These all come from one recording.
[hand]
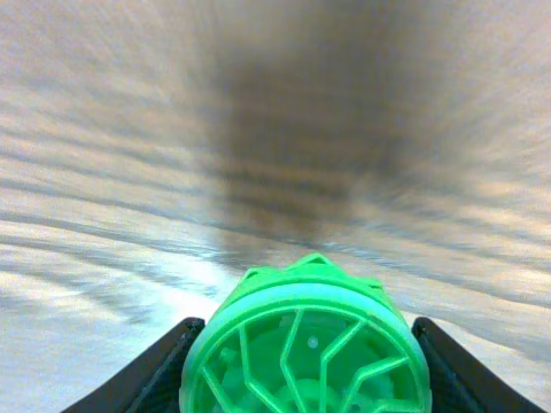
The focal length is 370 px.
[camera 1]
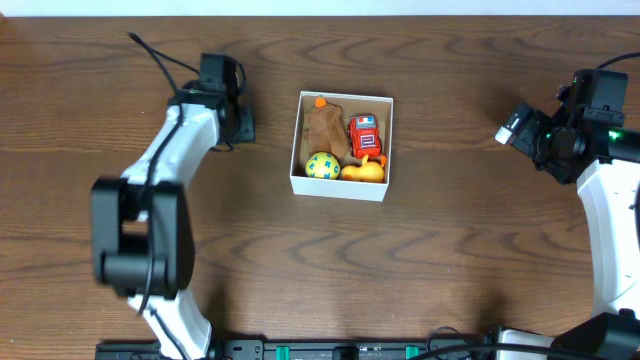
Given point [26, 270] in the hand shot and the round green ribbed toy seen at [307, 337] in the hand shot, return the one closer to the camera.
The round green ribbed toy seen at [307, 337] in the hand shot sits closer.
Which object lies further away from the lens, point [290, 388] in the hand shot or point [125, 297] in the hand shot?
Point [125, 297] in the hand shot, I'd say.
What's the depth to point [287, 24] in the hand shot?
About 14 cm.
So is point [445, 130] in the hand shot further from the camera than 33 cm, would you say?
nope
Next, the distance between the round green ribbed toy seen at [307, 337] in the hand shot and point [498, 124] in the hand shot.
About 12 cm, straight-line.
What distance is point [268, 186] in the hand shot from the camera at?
The camera is 15 cm from point [268, 186] in the hand shot.
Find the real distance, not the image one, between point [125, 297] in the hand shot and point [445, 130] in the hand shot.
approx 15 cm
